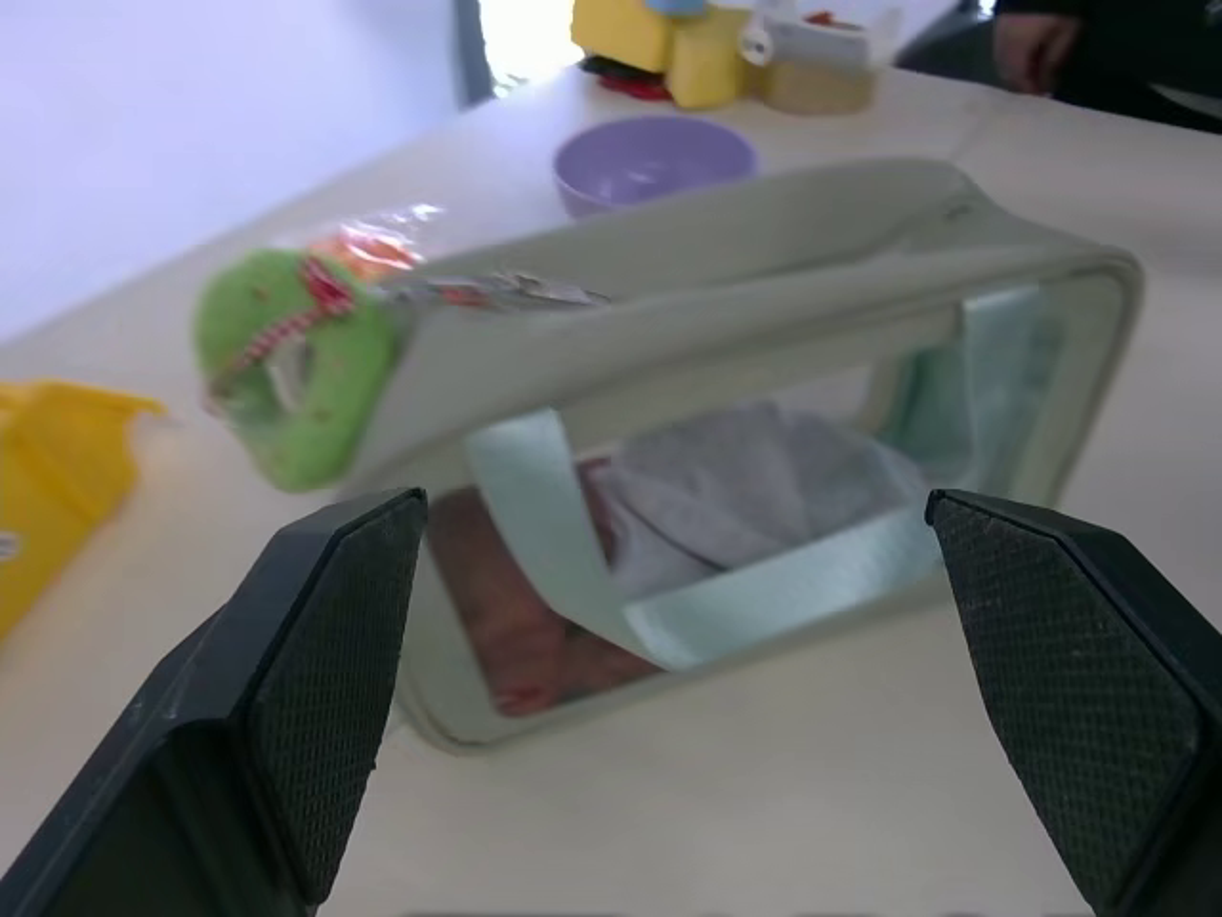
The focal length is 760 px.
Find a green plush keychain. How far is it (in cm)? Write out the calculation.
Position in the image: (294, 342)
Opposite edges: (225, 415), (378, 303)
Size in the image = √((378 − 225)² + (415 − 303)²) = 190 px
Real size ≈ 5.7 cm
Depth = focal length × real size / size in the image = 760 × 5.7 / 190 = 22.8 cm
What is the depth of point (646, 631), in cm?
23.5
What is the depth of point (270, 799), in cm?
6.1
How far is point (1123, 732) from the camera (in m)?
0.07
